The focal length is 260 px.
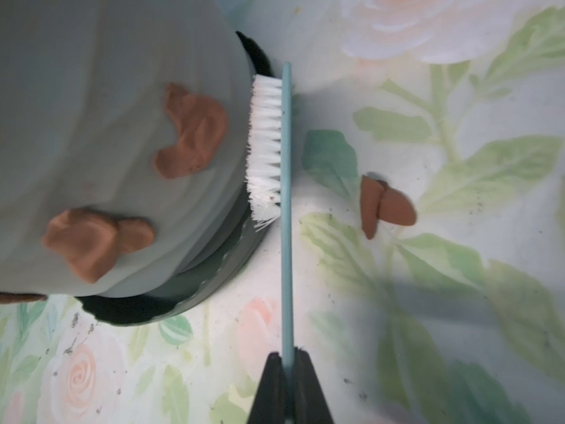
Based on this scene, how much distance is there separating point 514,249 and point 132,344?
0.777 ft

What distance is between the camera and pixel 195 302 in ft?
0.541

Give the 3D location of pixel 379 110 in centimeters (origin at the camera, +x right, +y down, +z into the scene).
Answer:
(5.8, -5.6, 15.8)

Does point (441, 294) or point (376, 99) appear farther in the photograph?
point (376, 99)

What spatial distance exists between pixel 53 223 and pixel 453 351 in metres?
0.162

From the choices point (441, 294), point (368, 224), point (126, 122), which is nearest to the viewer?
point (126, 122)

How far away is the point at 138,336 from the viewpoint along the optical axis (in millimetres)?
193

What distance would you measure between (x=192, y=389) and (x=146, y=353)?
0.049 meters

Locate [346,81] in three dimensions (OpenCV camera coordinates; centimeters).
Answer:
(4.2, -8.0, 17.5)

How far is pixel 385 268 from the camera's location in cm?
13.1

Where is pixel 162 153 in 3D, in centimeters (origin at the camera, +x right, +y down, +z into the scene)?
(-4.9, -2.2, 10.8)

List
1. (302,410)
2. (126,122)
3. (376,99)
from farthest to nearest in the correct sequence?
1. (376,99)
2. (126,122)
3. (302,410)

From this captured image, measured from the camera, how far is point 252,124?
0.116 meters

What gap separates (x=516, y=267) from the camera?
0.358ft

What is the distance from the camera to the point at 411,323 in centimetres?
12.0

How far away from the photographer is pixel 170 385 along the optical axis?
0.169m

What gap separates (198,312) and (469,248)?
15.7 centimetres

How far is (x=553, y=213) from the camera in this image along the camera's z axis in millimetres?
109

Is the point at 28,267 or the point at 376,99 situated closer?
the point at 28,267

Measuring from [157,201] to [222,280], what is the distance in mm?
65

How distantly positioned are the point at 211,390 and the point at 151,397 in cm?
5.1

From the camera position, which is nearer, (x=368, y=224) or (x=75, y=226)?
(x=75, y=226)

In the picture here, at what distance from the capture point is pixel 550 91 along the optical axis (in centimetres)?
12.1
